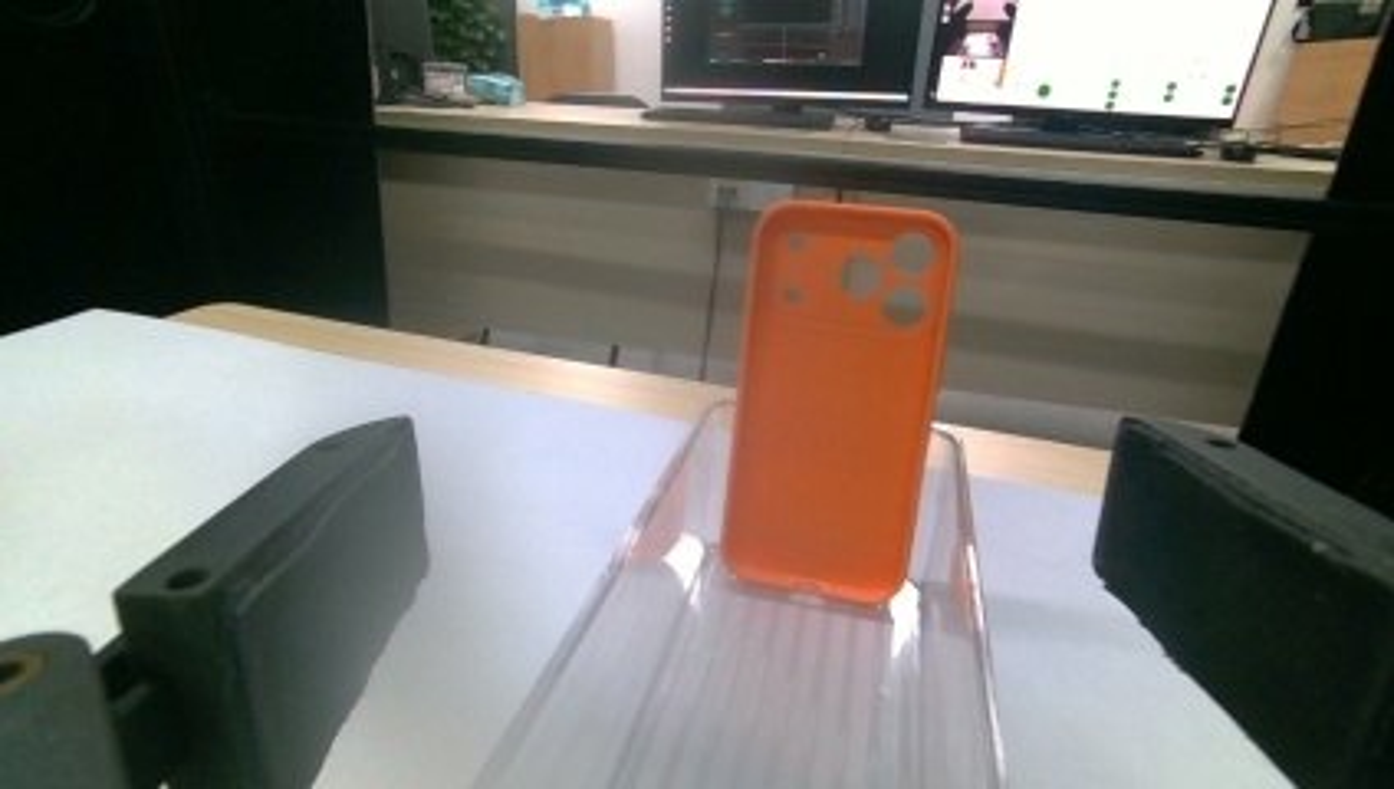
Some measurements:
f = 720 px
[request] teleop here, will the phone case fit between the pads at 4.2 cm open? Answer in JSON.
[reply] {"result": false}
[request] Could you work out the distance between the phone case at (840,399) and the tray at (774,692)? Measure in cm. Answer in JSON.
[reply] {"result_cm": 11.0}
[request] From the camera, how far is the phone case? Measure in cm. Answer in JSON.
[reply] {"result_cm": 28.0}
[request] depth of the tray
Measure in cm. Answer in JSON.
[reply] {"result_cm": 24.7}
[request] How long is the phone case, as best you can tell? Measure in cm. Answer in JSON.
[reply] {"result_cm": 15.4}
